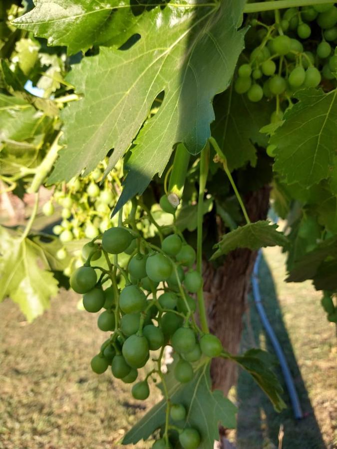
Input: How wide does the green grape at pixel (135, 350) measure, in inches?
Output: 0.5 in.
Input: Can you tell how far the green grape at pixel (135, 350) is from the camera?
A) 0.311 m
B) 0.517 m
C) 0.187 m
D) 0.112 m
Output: A)
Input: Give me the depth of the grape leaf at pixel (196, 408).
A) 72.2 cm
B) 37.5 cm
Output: B)
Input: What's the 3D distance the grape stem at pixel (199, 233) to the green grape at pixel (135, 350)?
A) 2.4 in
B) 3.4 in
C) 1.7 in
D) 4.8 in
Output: B)
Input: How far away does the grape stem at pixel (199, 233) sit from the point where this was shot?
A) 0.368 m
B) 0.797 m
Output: A)
